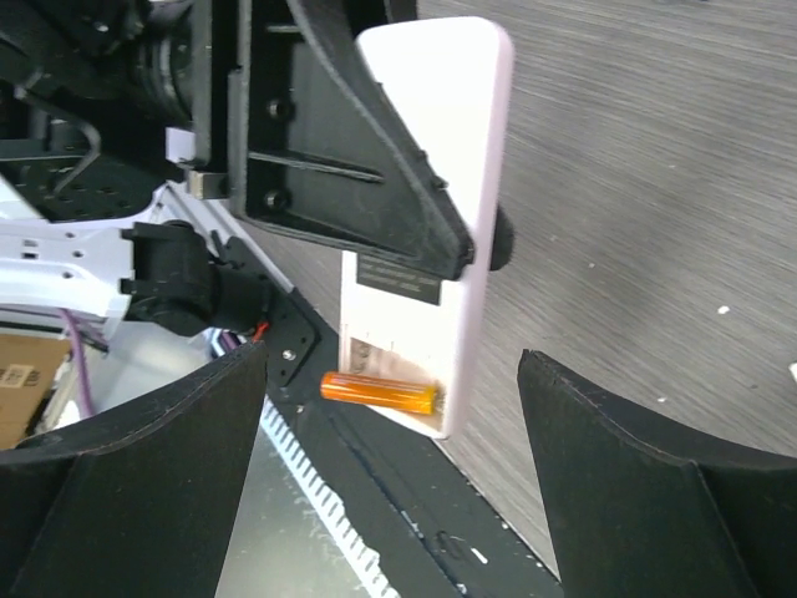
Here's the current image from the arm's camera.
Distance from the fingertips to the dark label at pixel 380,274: 3.2 centimeters.
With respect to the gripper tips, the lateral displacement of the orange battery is 0.7 centimeters to the right.
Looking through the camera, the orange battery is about 16.8 centimeters away.
